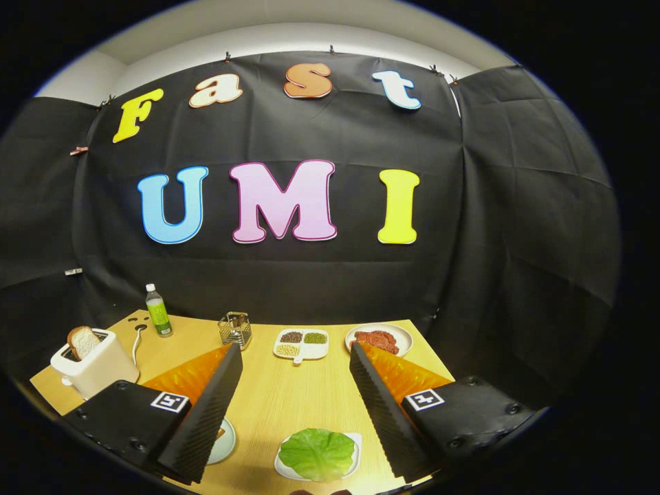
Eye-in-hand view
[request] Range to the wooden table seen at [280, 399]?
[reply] about 385mm
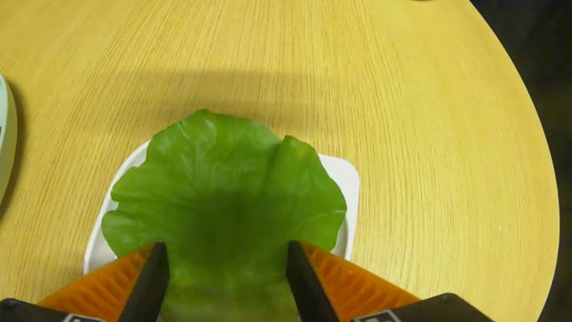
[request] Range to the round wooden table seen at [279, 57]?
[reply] about 228mm
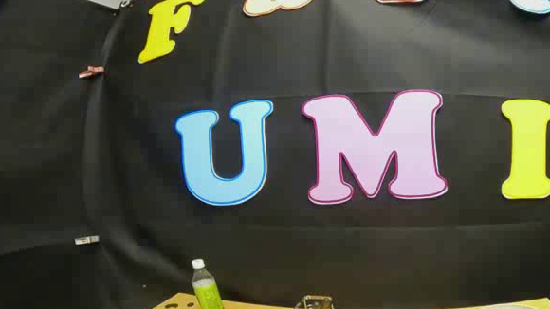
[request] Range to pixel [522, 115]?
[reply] about 634mm
